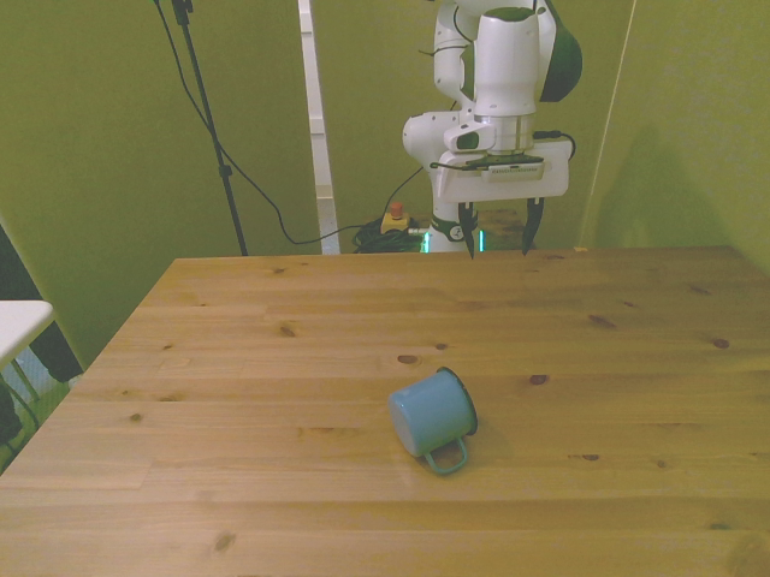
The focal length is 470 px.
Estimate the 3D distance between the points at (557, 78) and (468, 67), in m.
0.134
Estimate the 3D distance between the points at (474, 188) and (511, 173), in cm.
5.8
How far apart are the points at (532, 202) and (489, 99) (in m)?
0.174
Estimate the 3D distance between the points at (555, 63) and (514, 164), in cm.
15.4
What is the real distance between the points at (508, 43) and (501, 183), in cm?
18.8
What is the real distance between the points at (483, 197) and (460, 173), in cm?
5.2
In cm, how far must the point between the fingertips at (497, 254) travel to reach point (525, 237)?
5.2
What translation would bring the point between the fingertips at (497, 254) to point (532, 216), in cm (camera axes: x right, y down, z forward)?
4.5, -5.5, -4.1
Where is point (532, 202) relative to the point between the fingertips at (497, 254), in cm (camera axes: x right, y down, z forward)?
4.1, -7.6, -5.1
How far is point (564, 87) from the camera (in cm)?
70.3
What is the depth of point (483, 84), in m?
0.641
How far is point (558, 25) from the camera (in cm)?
72.2
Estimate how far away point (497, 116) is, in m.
0.645
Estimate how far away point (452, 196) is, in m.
0.718
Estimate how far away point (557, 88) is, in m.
0.706
